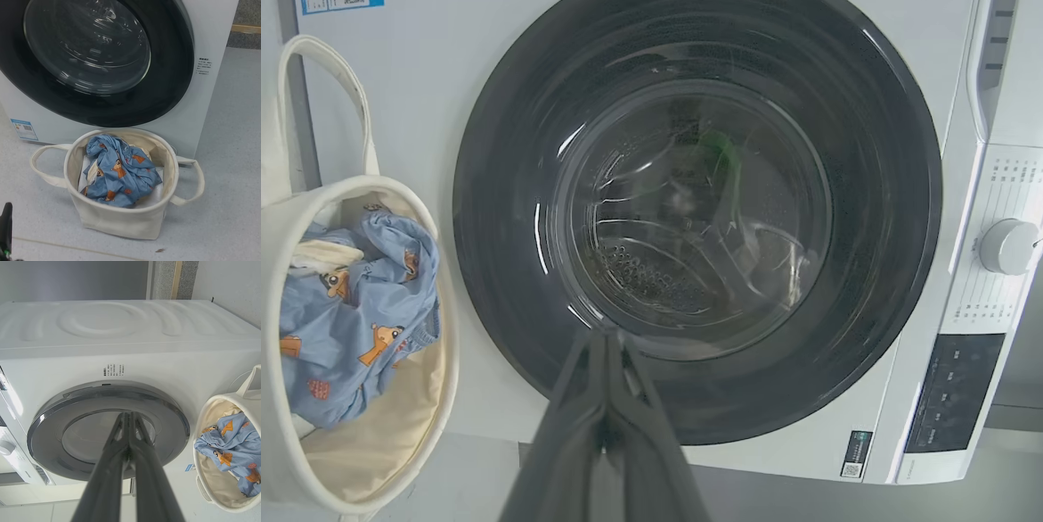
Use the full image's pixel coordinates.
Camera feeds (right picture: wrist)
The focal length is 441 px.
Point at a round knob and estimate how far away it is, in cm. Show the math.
Location: (1008, 246)
Endpoints: (995, 272), (1020, 220)
Apparent size = sqrt((1020 - 995)**2 + (272 - 220)**2) = 58 px
Real size ~ 5.7 cm
Depth = focal length * real size / apparent size = 441 * 5.7 / 58 = 43.3 cm
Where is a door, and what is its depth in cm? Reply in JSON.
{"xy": [699, 402], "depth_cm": 51.0}
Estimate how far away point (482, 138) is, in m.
0.44
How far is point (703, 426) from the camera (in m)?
0.51
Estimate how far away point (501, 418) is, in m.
0.59
